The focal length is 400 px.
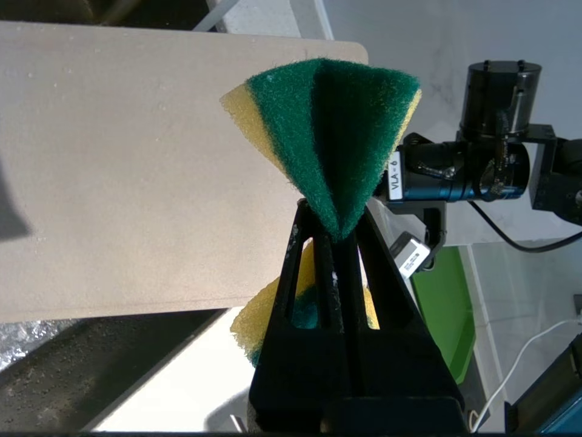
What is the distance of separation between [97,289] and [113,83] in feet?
0.583

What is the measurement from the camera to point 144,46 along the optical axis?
347 millimetres

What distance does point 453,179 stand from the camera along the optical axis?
34.8 cm

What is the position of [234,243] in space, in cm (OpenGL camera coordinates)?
(-5.4, -2.3, -37.2)

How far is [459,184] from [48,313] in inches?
14.54

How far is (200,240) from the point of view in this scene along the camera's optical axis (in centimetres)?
36.4

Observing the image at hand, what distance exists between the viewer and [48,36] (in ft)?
1.064

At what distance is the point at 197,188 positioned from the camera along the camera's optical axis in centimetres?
36.4

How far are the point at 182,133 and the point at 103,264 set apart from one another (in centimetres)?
13.4

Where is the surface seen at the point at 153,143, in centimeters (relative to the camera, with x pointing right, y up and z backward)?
(-12.2, 6.7, -35.3)

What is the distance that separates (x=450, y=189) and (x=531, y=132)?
8.3 cm

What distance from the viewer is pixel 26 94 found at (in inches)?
12.71

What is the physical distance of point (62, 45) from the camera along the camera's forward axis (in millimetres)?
328

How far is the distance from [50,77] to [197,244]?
18.3 centimetres

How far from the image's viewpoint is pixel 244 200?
0.376 metres

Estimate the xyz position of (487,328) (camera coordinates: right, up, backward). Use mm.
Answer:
(524, -292, -1040)

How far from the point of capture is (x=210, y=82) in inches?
14.35

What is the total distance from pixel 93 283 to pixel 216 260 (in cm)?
10.6
